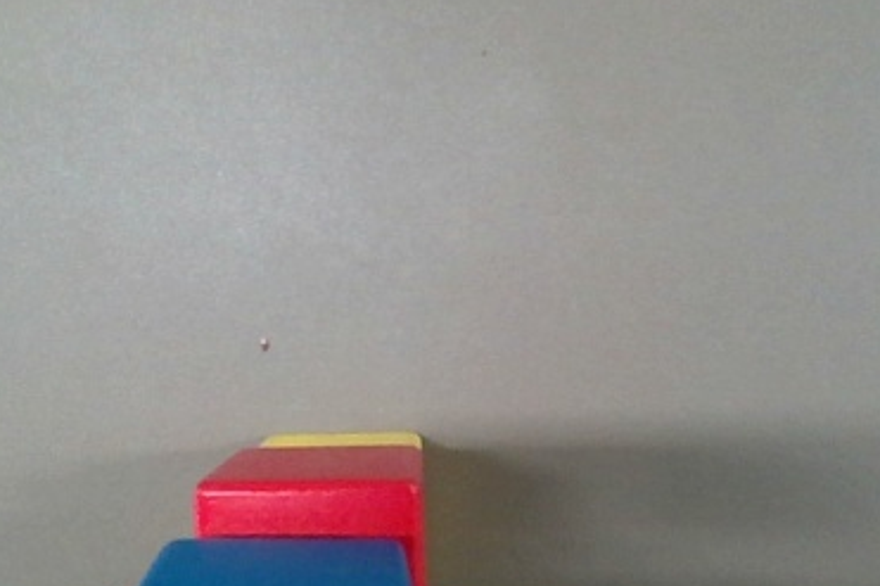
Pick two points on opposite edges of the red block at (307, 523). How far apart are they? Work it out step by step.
Physical size: about 4.5 cm
Edges: (198, 523), (423, 523)
Size in pixels = 423 - 198 = 225 px
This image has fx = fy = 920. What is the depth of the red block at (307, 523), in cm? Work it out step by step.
Distance = focal length * physical size / size in pixels = 920 * 4.5 / 225 = 18.4 cm
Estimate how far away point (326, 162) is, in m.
0.289
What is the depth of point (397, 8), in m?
0.286
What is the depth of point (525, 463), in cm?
28.6
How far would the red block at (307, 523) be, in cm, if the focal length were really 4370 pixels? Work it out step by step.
Distance = focal length * physical size / size in pixels = 4370 * 4.5 / 225 = 87.4 cm
